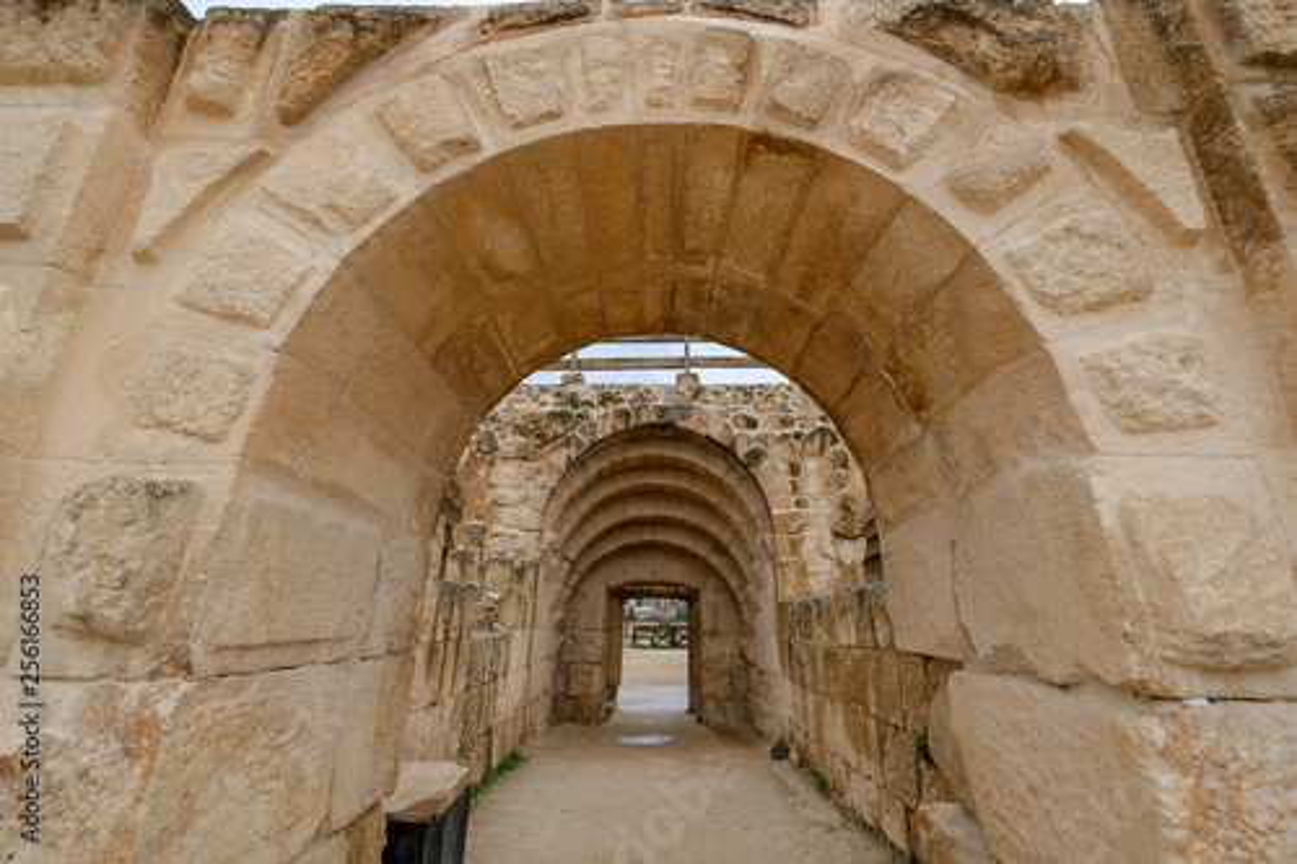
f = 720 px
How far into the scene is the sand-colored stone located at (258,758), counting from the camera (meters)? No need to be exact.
about 2.3 metres

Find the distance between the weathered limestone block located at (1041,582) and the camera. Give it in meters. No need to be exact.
about 2.3 metres

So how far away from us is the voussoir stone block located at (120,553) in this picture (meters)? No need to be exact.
about 2.1 metres

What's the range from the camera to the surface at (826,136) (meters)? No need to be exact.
about 2.5 metres

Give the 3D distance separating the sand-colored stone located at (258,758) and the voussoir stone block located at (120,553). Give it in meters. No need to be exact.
about 0.8 metres

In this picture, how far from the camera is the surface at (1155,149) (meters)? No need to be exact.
about 2.4 metres

